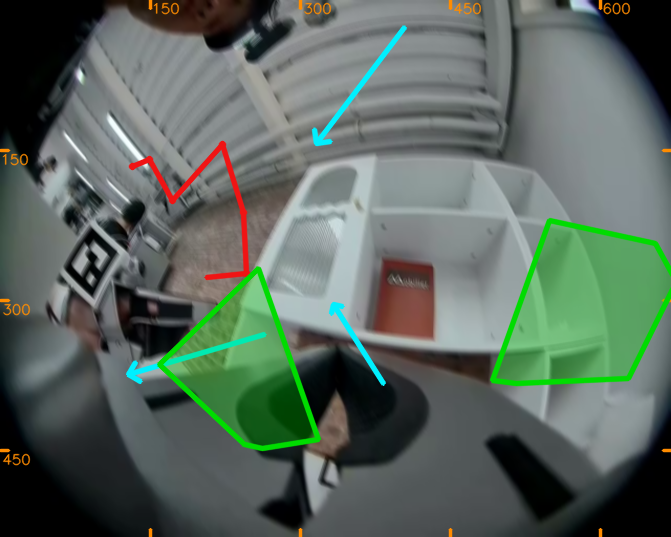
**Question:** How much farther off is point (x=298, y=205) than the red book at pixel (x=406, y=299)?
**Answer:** 7.6 cm.

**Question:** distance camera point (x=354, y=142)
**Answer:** 107.3 cm.

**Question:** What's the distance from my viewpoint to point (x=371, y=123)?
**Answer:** 88.4 cm.

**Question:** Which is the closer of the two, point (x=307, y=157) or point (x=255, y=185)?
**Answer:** Point (x=307, y=157).

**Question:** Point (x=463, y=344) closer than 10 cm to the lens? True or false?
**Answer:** False.

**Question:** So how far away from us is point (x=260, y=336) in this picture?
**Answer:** 43.3 cm.

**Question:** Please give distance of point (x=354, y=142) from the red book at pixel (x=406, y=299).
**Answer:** 126.7 cm.

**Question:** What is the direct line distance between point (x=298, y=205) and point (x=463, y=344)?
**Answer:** 58.4 cm.

